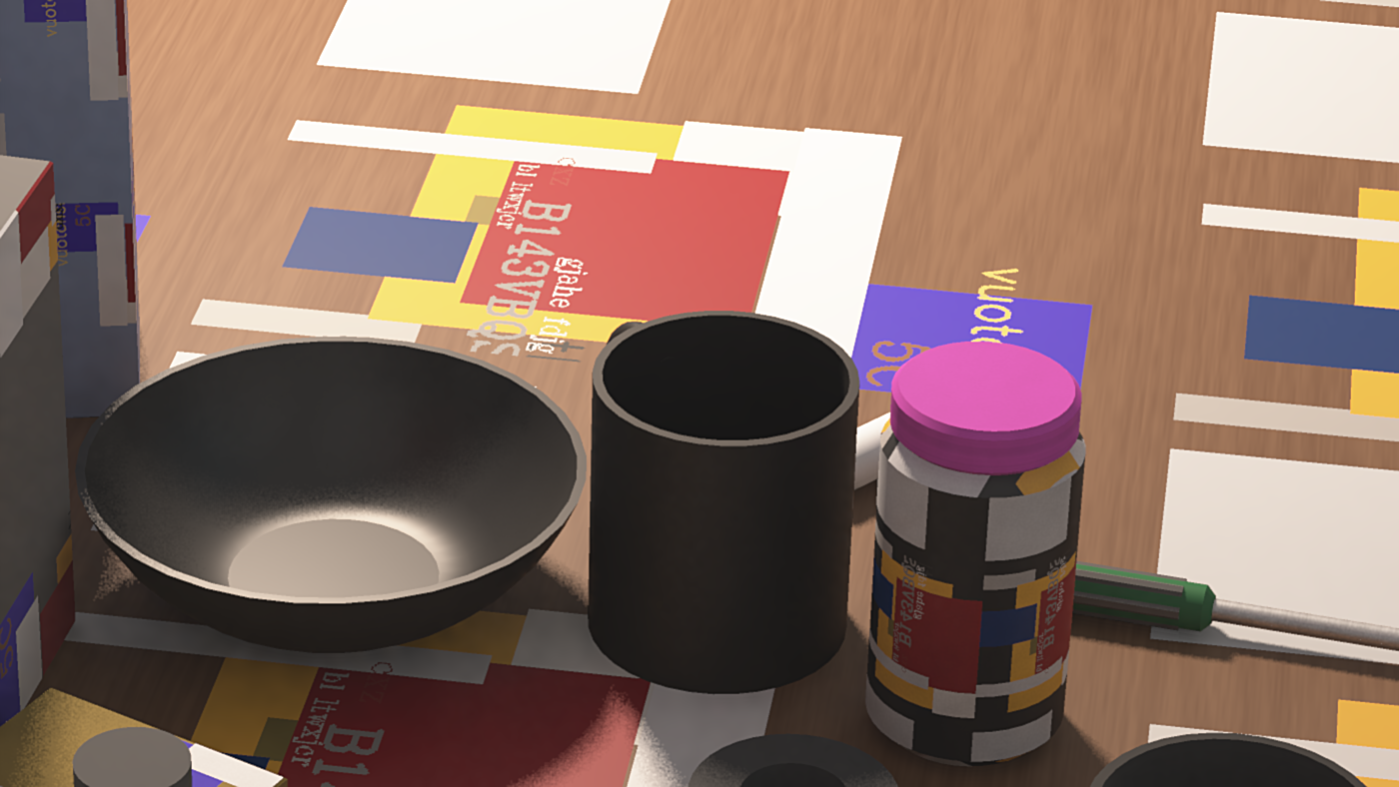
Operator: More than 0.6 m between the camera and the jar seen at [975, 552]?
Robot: Yes
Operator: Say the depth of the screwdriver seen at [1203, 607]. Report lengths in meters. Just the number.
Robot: 1.45
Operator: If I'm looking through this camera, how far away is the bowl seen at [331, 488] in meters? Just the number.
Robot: 1.50
